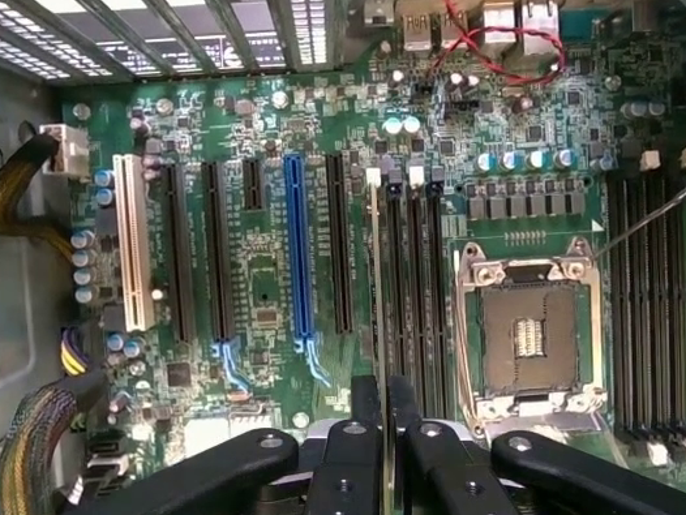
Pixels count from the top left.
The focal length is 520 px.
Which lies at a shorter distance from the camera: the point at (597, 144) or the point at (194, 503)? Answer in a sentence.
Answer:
Between the point at (194, 503) and the point at (597, 144), the nearer to the camera turns out to be the point at (194, 503).
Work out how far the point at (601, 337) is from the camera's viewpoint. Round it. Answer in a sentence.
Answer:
The scene depth at the point at (601, 337) is 27 centimeters.
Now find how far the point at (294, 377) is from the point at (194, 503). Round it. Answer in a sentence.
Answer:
Measured point to point, the point at (194, 503) and the point at (294, 377) are 18 centimeters apart.
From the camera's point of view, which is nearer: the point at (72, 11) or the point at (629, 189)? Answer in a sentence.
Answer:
When the point at (72, 11) and the point at (629, 189) are compared by distance to the camera, the closer is the point at (72, 11).
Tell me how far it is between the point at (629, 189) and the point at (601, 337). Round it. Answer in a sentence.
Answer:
distance from the point at (629, 189) to the point at (601, 337) is roughly 8 centimeters
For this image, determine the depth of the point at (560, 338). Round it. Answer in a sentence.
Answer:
From the lens, the point at (560, 338) is about 27 centimeters away.
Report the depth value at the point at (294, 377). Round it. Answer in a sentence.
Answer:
Relative to the camera, the point at (294, 377) sits at a depth of 26 centimeters.
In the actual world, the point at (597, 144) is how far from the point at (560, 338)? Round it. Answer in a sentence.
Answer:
The segment joining the point at (597, 144) and the point at (560, 338) has a length of 10 centimeters.
